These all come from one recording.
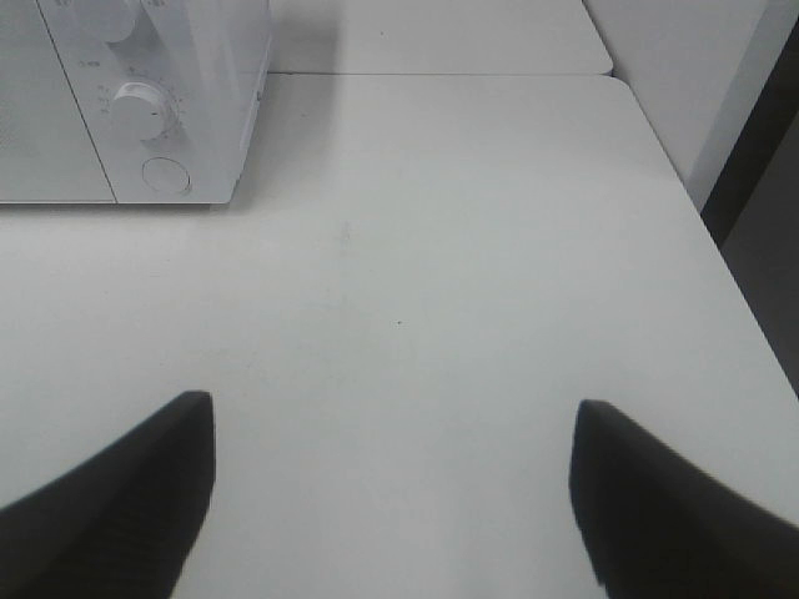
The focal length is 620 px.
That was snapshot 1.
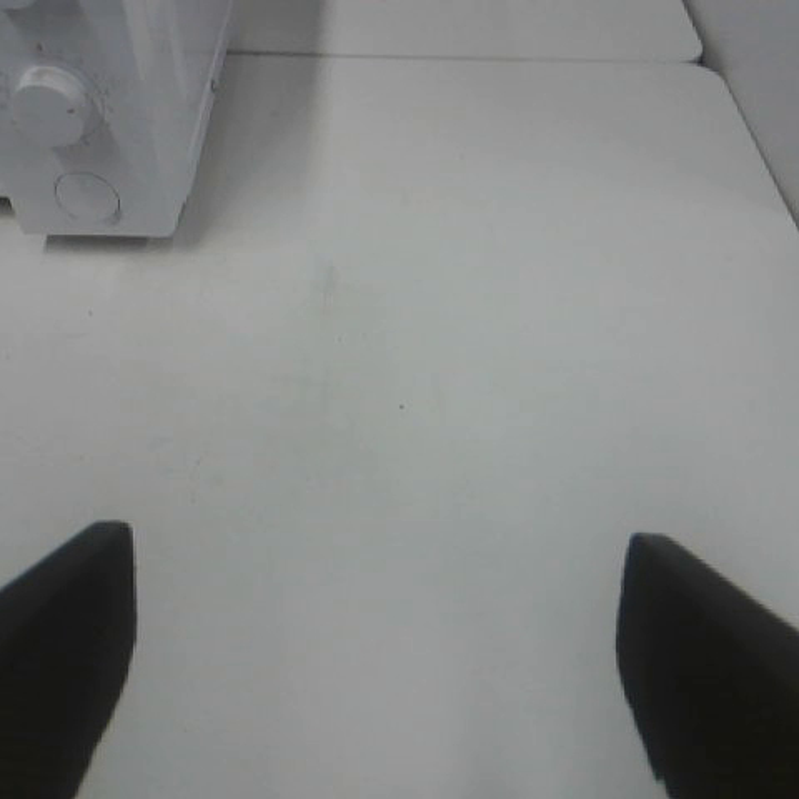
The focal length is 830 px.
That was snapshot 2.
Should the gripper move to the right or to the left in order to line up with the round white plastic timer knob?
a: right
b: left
b: left

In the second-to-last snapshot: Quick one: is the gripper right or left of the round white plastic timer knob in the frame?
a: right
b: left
a: right

